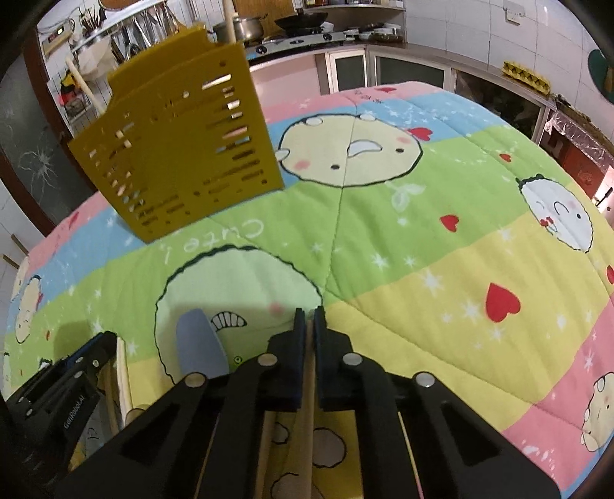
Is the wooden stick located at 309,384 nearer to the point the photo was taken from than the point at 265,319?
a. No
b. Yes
b.

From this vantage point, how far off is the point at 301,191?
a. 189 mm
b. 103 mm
a.

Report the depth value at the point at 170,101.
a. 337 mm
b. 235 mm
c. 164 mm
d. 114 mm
d.

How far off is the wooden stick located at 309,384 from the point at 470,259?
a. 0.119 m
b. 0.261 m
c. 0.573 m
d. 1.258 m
a.

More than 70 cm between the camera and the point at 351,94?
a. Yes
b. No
b.

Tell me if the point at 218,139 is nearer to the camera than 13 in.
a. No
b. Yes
b.

